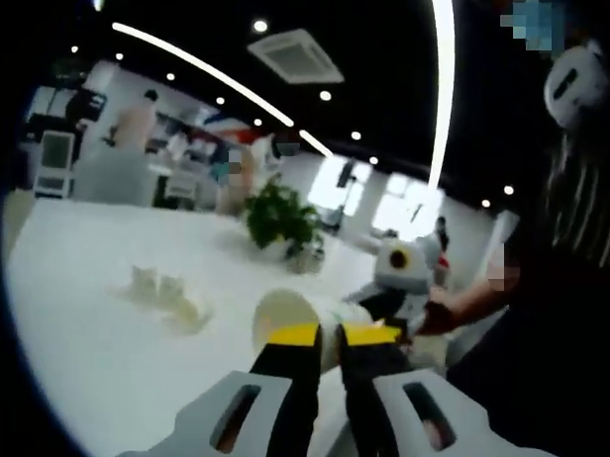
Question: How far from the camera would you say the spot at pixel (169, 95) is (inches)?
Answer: 131.6

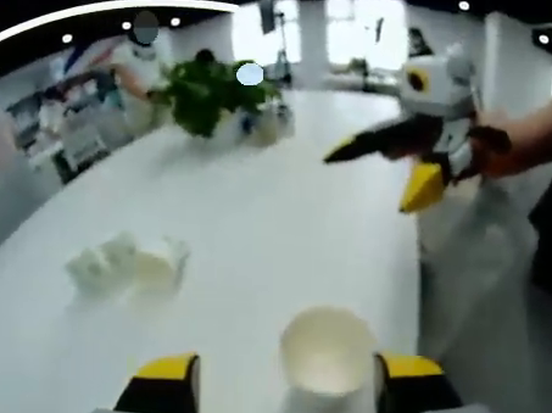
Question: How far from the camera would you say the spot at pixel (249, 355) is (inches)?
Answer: 9.9

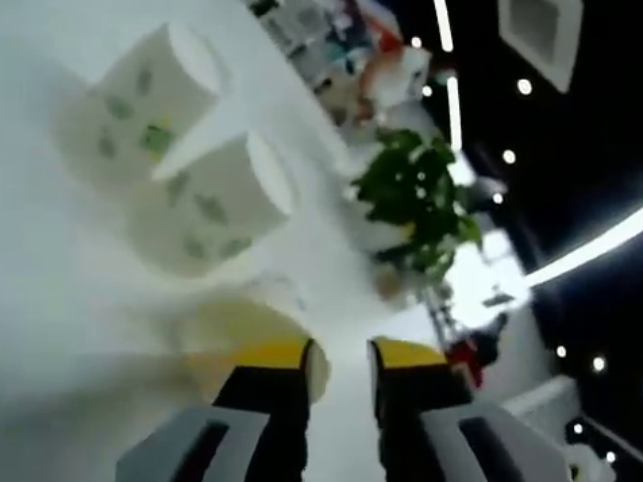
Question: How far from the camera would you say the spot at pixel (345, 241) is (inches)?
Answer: 22.7

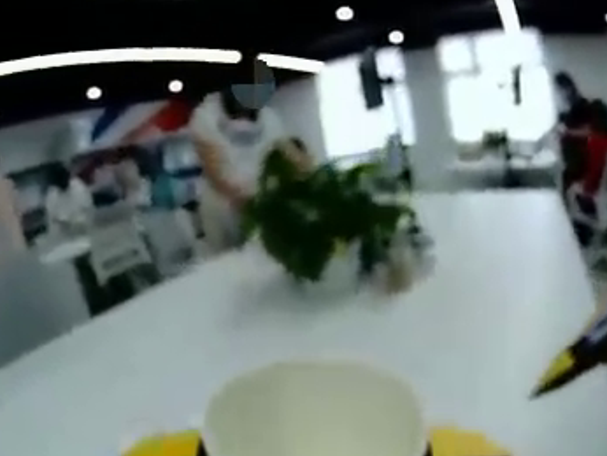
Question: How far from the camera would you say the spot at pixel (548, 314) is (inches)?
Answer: 21.8

